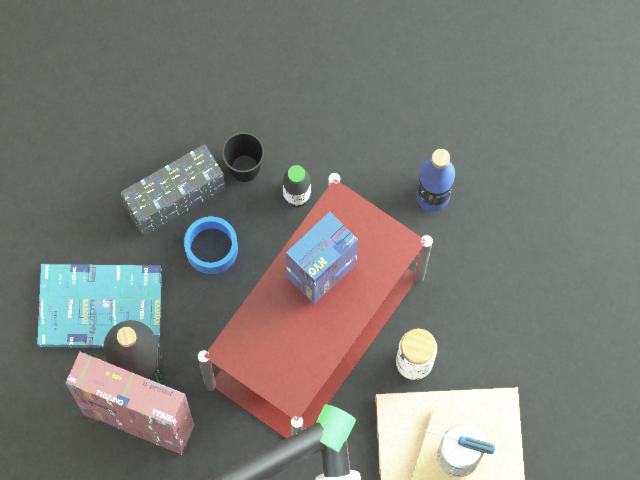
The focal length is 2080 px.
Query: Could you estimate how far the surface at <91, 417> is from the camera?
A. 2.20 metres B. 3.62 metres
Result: B.
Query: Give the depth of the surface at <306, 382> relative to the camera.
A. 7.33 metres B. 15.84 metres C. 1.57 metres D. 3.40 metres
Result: D.
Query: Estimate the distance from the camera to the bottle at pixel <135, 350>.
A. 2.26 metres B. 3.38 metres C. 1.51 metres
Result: B.
